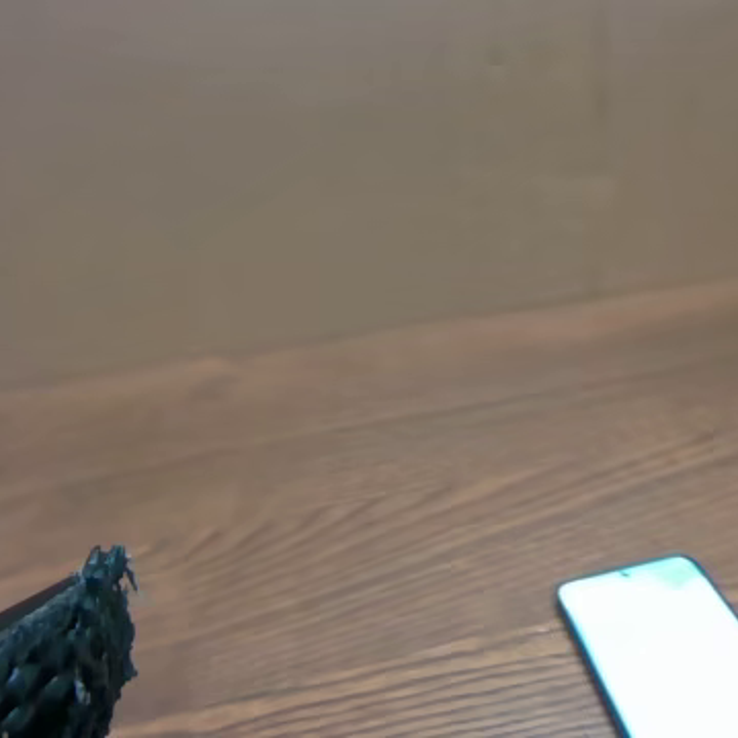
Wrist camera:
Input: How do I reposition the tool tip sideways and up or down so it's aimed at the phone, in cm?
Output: 9.7 centimetres to the right and 17.2 centimetres down
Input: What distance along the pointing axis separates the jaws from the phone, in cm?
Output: 15.4 centimetres
